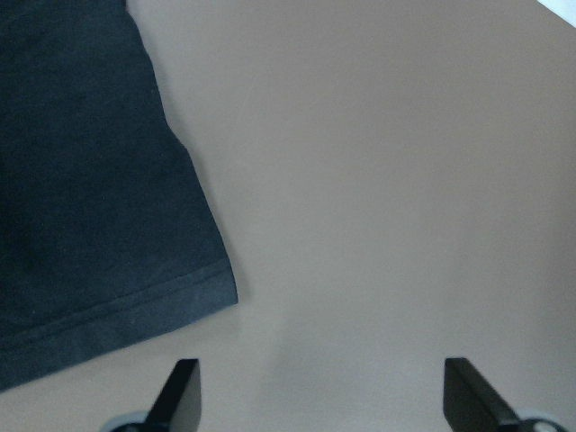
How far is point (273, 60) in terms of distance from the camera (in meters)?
0.328

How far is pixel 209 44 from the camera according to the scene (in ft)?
1.034

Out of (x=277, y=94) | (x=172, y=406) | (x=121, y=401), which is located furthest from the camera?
(x=277, y=94)

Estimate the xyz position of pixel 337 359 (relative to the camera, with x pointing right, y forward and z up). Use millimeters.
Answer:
(31, 262, -91)

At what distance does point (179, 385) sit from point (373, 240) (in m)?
0.203

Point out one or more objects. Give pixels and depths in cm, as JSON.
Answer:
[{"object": "sleeve hem", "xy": [171, 309], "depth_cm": 24.1}]

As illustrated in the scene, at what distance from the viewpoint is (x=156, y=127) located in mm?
277

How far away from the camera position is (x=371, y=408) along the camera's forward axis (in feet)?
0.846

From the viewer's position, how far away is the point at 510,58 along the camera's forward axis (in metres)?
0.413

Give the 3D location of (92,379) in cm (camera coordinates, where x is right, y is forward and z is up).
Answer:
(-10.3, 21.8, -8.7)

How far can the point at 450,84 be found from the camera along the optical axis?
1.238 ft

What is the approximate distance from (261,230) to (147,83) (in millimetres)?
128

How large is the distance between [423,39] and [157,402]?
1.258 ft

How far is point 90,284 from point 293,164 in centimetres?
15.3

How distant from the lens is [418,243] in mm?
309

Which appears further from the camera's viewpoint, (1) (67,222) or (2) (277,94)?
(2) (277,94)

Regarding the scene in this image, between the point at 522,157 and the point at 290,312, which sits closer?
the point at 290,312

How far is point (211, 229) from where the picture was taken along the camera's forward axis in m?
0.263
